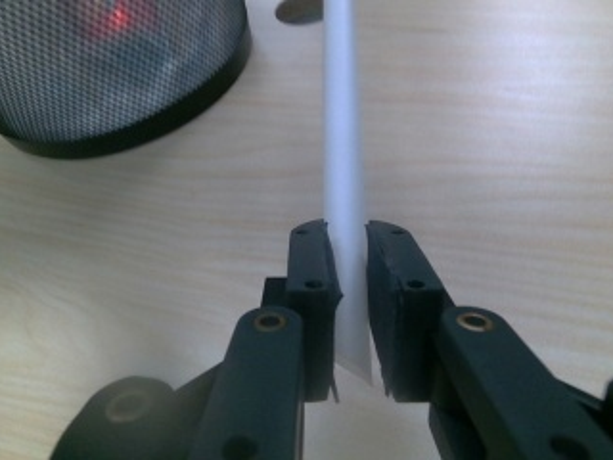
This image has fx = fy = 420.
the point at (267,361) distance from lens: 0.061 m.
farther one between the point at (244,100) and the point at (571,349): The point at (244,100).
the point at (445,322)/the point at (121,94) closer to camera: The point at (445,322).
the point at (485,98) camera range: 0.232 m.
